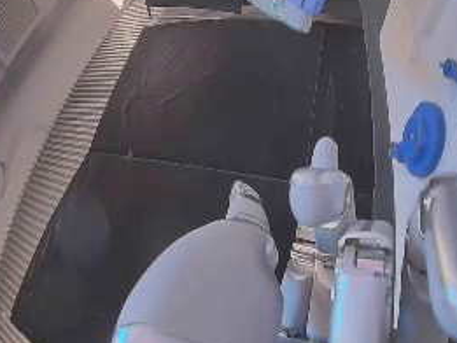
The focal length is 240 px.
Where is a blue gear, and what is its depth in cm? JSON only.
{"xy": [419, 137], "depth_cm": 19.8}
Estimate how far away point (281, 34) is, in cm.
106.7
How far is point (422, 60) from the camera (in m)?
0.223
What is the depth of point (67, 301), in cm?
69.9
